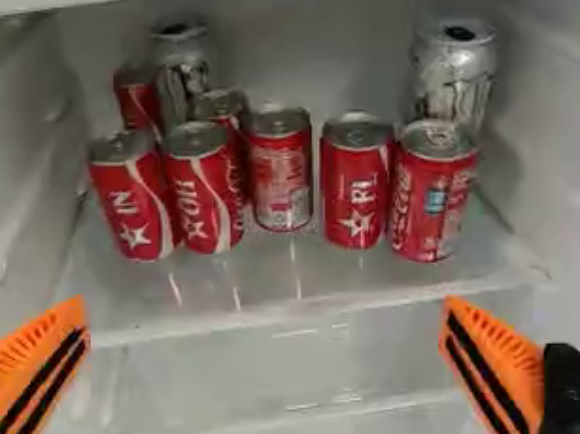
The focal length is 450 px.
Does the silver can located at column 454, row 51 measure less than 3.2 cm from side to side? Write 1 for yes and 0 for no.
0
